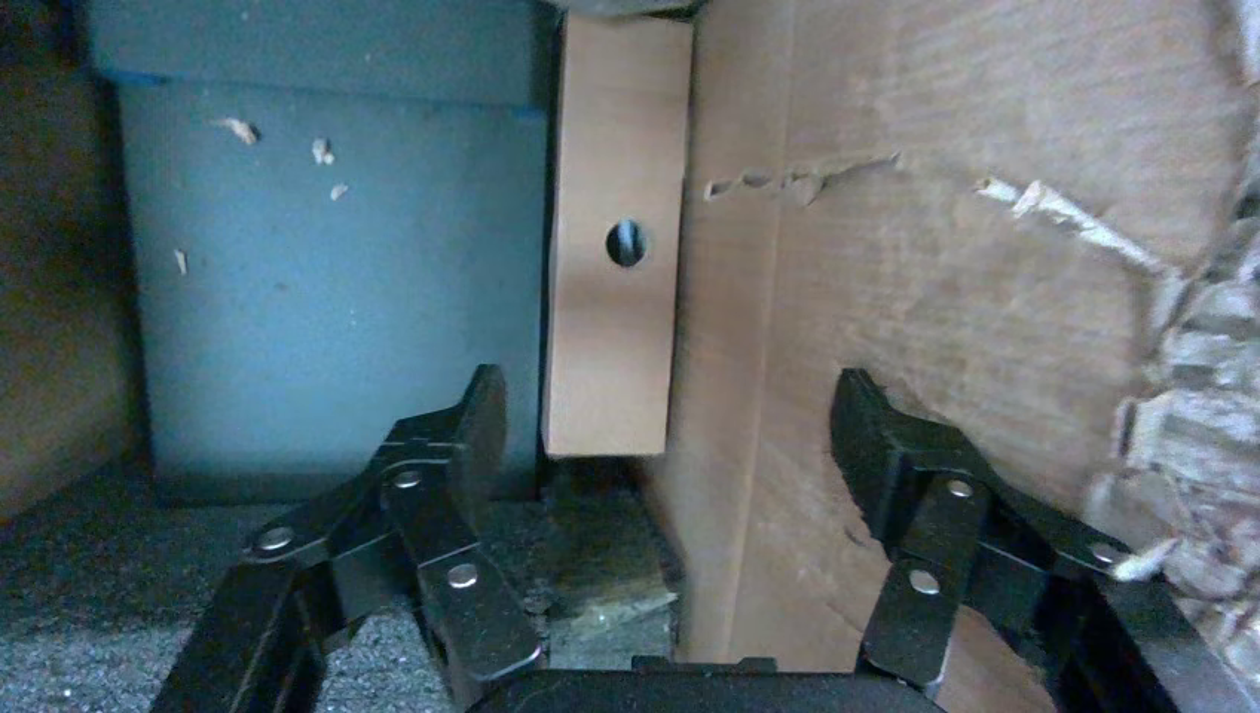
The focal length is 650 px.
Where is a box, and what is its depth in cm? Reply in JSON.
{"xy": [617, 253], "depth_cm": 24.7}
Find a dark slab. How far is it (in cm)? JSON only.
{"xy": [327, 284], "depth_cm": 26.8}
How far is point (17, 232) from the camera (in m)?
0.237
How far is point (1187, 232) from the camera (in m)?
0.089
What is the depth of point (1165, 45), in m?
0.093
